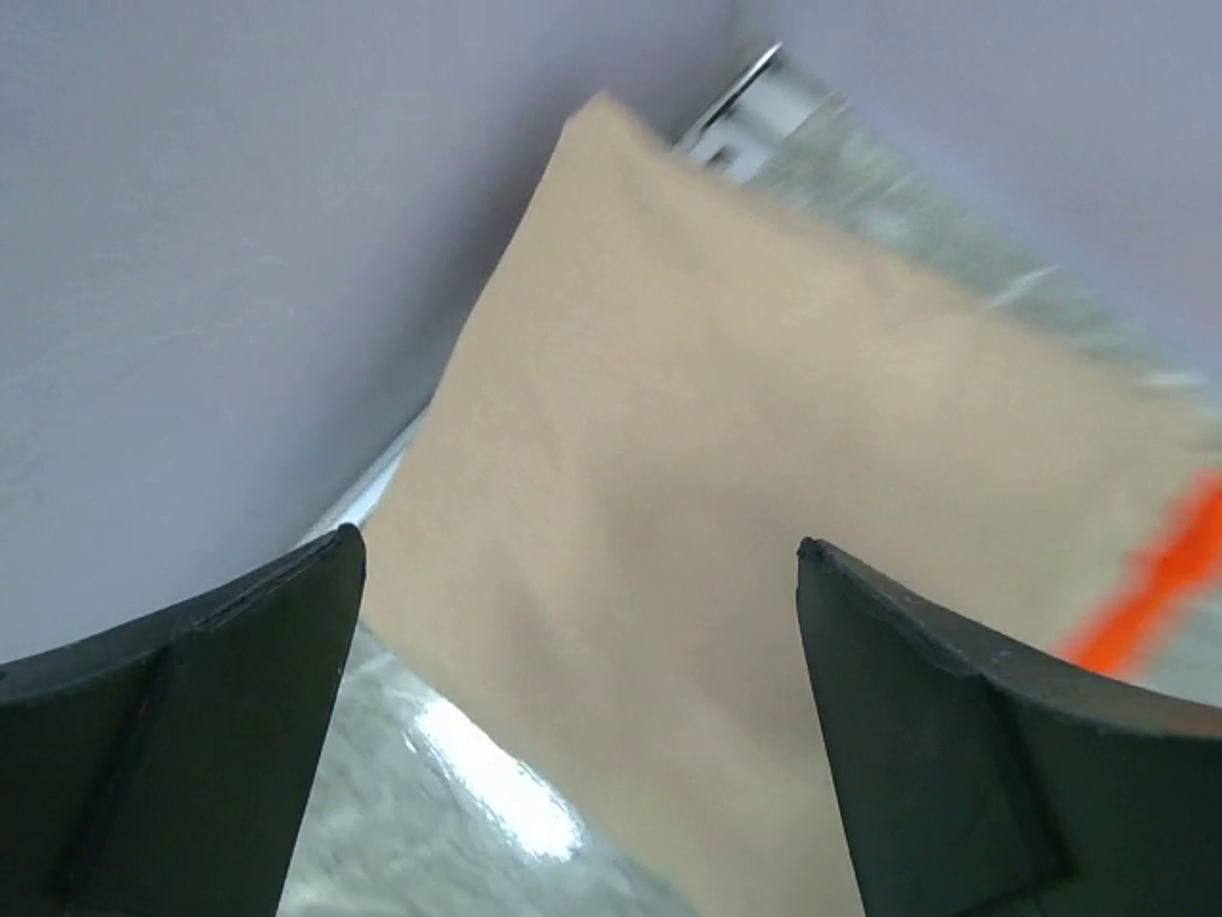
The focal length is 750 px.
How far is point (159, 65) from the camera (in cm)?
15.2
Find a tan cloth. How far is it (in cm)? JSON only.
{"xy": [697, 381], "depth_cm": 25.2}
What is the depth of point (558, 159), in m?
0.254
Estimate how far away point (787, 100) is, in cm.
31.5
